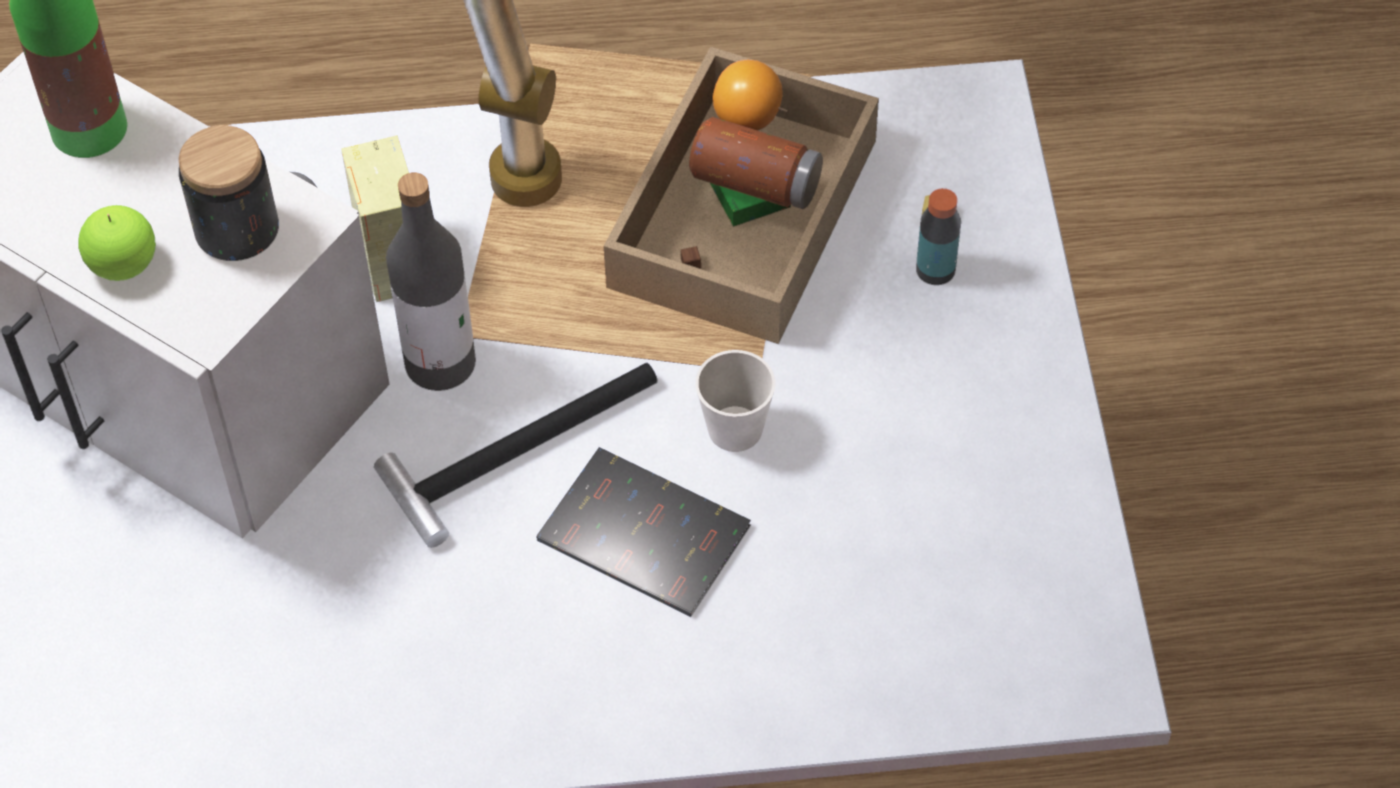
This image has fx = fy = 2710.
depth of the bottle @ (x=939, y=238)
(in m) A rough figure will do. Digits only.
Answer: 2.9
Would the jar @ (x=228, y=193) be more than 3 m from the camera in this shot?
Answer: no
Measure how far the jar @ (x=228, y=193) and the bottle @ (x=939, y=238) are from each other. (in m) A rough figure will do. Digits only.
Answer: 0.8
Please tell me whether point (x=604, y=31) or point (x=572, y=550) is farther from the camera.
Answer: point (x=604, y=31)
